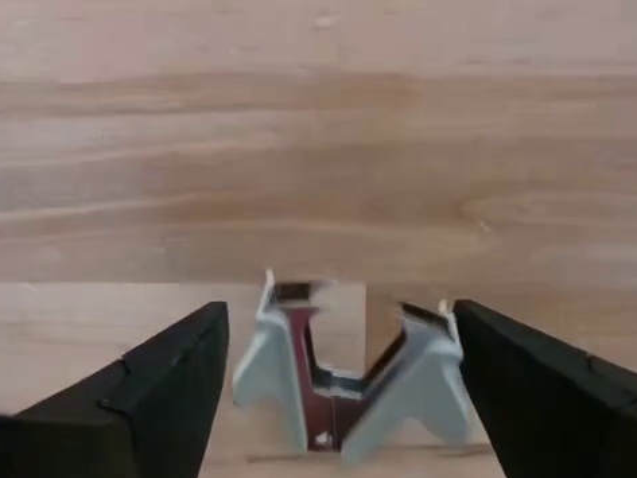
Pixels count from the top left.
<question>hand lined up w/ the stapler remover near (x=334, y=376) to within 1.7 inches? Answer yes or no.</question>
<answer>yes</answer>
